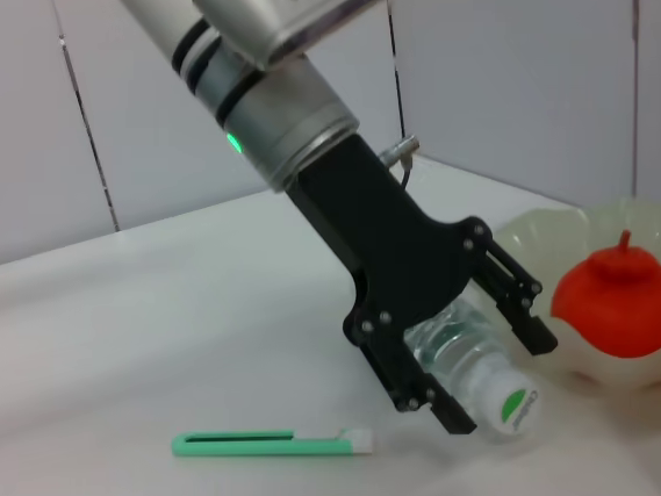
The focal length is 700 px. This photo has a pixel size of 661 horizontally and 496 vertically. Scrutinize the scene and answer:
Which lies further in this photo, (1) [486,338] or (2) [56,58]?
(2) [56,58]

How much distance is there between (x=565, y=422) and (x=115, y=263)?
1.690 feet

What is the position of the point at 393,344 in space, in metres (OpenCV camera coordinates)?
(0.029, 0.044, 0.323)

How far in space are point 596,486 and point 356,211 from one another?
189 millimetres

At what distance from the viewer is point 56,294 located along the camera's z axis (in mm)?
708

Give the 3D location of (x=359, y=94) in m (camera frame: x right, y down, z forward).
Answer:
(0.039, -0.207, 0.945)

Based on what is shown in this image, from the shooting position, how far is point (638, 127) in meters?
0.609

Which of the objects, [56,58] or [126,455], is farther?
[56,58]

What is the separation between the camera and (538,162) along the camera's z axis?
0.743 meters

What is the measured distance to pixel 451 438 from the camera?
41.4cm

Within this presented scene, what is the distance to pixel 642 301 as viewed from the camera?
425mm

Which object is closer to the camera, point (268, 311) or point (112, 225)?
point (268, 311)

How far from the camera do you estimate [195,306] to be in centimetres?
63.3

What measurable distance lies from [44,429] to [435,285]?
31.1 cm

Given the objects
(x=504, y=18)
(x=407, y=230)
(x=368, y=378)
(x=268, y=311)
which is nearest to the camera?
(x=407, y=230)

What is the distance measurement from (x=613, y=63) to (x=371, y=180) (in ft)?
1.282

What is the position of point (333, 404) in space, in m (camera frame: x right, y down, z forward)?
(0.002, 0.102, 0.461)

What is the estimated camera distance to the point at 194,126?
87.4 cm

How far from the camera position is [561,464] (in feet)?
1.248

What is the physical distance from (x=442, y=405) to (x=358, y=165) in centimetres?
12.0

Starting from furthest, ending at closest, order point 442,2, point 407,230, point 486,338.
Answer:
1. point 442,2
2. point 486,338
3. point 407,230

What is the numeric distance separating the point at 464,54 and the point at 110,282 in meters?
0.463

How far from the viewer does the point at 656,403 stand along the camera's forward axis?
16.33 inches
